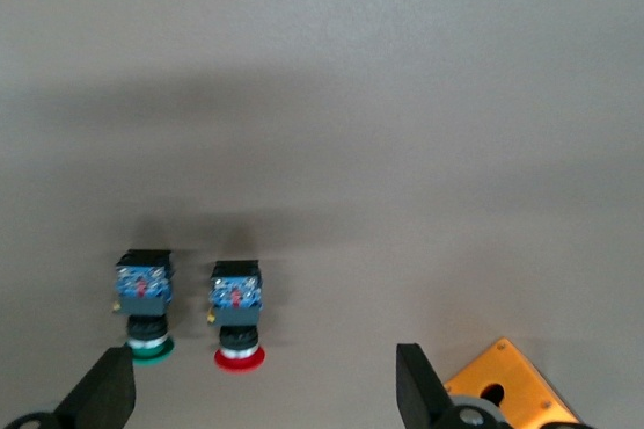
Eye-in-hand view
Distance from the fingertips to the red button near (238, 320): 168 mm.
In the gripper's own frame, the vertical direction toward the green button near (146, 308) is down.
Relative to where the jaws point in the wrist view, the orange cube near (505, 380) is 105 mm down.
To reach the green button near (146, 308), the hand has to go left.
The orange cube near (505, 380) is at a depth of 338 mm.
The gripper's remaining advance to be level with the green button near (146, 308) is 156 mm.
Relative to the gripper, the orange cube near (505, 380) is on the right.
